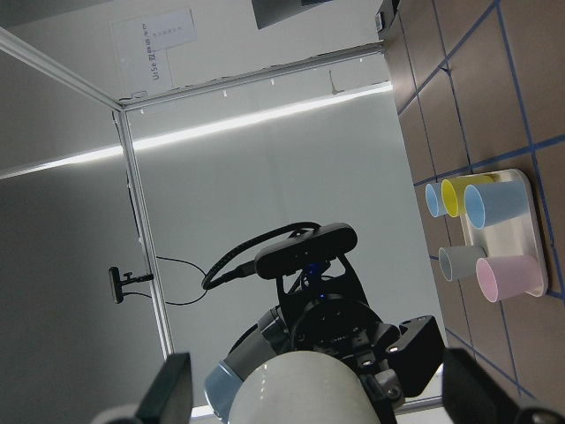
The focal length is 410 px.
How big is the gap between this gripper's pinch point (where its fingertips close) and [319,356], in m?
0.064

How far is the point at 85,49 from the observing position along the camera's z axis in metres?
2.743

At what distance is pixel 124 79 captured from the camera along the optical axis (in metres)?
2.725

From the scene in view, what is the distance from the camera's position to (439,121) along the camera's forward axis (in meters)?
1.007

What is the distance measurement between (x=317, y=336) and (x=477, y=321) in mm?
875

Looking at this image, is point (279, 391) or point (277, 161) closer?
point (279, 391)

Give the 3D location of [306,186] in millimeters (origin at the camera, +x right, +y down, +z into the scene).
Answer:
(141, -159, 2591)

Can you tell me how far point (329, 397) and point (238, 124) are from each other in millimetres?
2553

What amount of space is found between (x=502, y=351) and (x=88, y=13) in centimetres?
303.9

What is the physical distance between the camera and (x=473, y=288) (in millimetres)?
1012

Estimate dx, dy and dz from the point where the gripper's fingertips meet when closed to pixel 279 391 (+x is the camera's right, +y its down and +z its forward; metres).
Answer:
(-0.014, 0.022, 0.022)

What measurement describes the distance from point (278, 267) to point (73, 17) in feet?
10.158

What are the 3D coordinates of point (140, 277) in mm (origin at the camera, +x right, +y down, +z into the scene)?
(-493, 226, 1411)

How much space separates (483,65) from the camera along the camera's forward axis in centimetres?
73.6

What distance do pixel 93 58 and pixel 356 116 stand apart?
5.866ft

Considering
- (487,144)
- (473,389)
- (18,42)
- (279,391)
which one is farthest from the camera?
(18,42)

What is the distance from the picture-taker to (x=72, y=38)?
2748 millimetres

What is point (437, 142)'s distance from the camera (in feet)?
3.423

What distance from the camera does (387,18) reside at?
1.249 metres

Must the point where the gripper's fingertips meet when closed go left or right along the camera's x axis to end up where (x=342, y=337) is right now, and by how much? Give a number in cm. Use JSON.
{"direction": "right", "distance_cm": 3.1}

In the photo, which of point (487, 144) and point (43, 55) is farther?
point (43, 55)

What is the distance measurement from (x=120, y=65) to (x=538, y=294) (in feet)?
9.096

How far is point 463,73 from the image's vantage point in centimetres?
81.8

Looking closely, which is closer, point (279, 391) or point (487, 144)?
point (279, 391)

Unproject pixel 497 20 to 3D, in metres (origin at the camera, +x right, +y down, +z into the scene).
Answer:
(0.343, -0.308, 0.658)

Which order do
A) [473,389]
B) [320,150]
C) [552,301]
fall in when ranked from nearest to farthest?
[473,389]
[552,301]
[320,150]

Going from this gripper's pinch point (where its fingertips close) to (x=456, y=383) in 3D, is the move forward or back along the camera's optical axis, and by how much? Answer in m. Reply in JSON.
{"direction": "back", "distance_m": 0.027}
